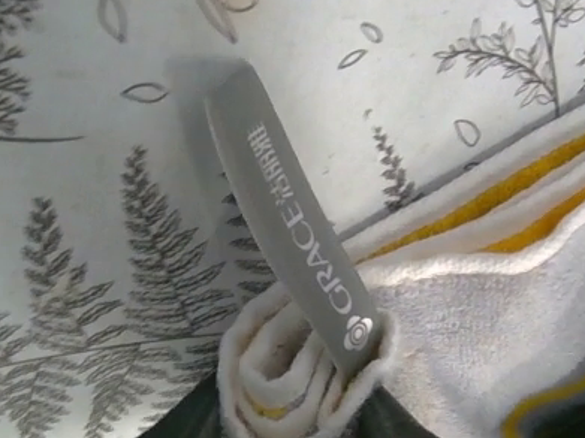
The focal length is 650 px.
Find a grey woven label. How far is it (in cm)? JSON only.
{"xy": [301, 245], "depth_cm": 11.0}
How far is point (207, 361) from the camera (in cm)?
14.4
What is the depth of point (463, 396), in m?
0.17
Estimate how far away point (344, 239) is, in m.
0.14
